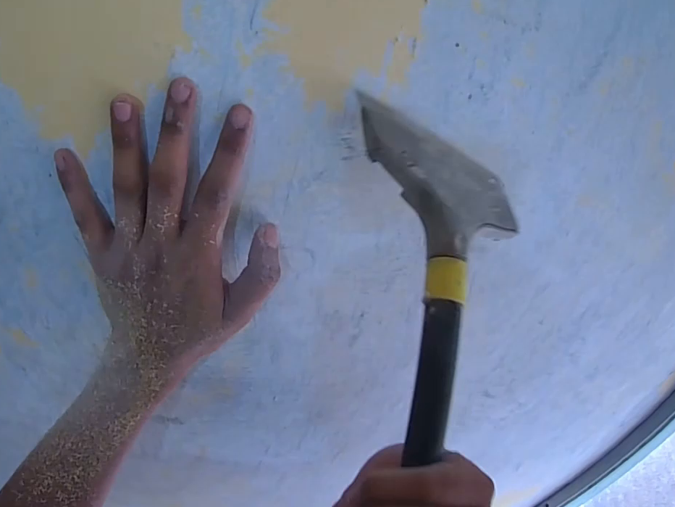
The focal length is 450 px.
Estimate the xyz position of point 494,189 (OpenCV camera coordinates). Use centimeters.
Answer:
(8.9, -3.5, 23.8)

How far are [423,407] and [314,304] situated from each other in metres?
0.15

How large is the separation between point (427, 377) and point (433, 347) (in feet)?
0.04

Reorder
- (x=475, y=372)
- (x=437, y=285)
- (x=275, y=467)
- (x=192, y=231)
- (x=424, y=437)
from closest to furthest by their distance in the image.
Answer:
1. (x=424, y=437)
2. (x=437, y=285)
3. (x=192, y=231)
4. (x=475, y=372)
5. (x=275, y=467)

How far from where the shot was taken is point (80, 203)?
216 millimetres

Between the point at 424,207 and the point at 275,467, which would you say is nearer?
the point at 424,207

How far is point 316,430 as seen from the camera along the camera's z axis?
0.44 meters

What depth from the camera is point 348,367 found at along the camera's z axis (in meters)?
0.37

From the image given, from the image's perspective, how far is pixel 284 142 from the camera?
0.23m

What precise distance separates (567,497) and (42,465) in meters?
1.20

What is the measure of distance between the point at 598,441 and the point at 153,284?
2.895 ft

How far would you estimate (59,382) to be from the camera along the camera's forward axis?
12.86 inches

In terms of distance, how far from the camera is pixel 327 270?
0.30 meters

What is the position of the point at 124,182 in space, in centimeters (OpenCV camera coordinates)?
(-11.1, -3.8, 21.3)

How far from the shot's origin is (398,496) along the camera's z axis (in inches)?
6.12

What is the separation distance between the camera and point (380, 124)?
21.1 centimetres

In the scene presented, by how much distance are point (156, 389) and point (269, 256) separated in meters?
0.11

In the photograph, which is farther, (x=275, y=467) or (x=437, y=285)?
(x=275, y=467)

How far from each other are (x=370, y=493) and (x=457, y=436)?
15.71 inches

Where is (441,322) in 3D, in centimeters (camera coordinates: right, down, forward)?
(4.7, 3.0, 19.5)

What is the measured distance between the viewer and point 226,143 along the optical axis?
21.6cm

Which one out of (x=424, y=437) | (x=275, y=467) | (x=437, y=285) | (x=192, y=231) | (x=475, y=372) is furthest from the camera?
(x=275, y=467)

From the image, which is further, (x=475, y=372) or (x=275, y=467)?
(x=275, y=467)
